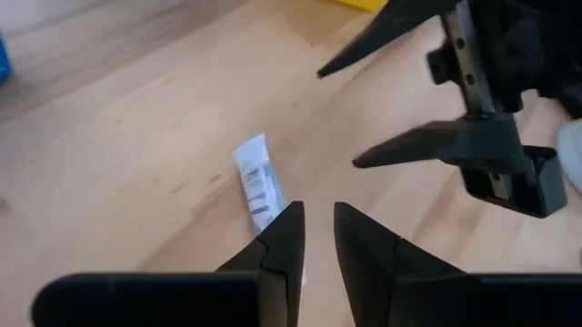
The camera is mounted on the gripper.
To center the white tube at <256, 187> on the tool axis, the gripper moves 3.6 centimeters to the left and 2.9 centimeters down.
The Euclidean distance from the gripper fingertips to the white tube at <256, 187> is 10.3 centimeters.
